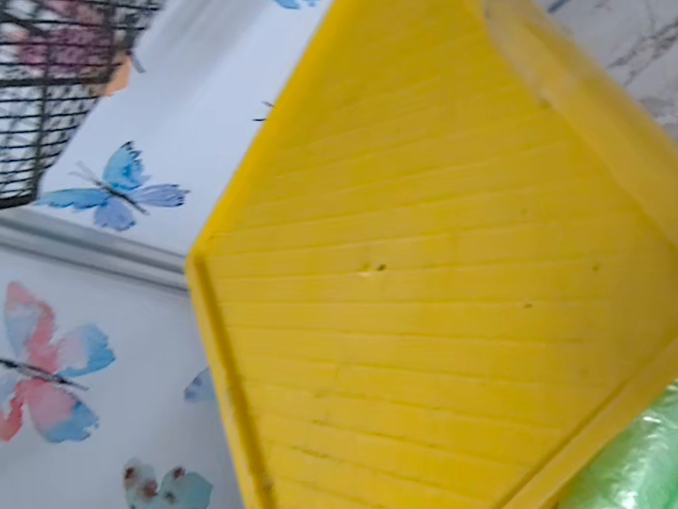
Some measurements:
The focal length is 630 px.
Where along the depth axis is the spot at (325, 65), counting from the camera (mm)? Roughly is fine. 264
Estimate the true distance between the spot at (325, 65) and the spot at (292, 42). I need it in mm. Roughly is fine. 276
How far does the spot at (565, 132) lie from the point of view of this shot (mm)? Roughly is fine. 159
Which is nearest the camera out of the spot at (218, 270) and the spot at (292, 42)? spot at (218, 270)
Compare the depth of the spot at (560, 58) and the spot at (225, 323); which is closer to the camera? spot at (560, 58)
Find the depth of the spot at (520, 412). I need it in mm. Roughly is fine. 150
